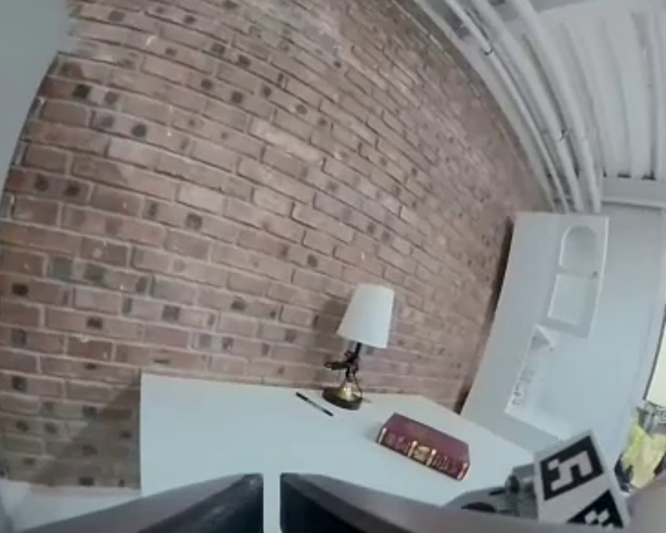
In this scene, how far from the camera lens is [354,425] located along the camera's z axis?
2.164 ft

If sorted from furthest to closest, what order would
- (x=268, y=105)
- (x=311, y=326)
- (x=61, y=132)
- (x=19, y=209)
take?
1. (x=311, y=326)
2. (x=268, y=105)
3. (x=61, y=132)
4. (x=19, y=209)

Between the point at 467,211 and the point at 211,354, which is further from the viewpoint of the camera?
the point at 467,211

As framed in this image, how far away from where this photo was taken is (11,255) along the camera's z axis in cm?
35.3

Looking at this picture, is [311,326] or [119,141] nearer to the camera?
[119,141]

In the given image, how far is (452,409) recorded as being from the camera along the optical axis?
5.139 feet

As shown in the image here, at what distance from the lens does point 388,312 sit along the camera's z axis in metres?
0.832

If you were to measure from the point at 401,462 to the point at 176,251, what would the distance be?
72.4cm

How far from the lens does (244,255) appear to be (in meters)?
0.707

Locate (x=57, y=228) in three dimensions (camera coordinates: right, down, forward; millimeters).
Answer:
(-579, -122, 423)

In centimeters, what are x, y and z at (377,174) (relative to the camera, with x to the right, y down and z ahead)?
(15.9, -31.7, 99.0)

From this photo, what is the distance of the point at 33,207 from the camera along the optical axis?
38.8cm

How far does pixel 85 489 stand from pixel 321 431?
0.711m

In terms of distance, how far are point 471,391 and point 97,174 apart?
6.469 feet

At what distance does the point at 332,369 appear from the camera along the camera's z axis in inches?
33.51

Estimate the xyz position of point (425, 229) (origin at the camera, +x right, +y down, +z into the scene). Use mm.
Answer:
(380, -155, 1177)

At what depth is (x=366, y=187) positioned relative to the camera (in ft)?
3.159

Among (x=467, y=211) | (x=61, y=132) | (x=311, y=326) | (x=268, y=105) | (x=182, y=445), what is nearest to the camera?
(x=182, y=445)

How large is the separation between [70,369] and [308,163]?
2.767 feet

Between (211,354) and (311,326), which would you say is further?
(311,326)

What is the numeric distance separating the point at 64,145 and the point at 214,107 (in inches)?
14.57

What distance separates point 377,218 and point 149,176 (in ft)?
2.377

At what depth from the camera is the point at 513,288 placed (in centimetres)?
157.6
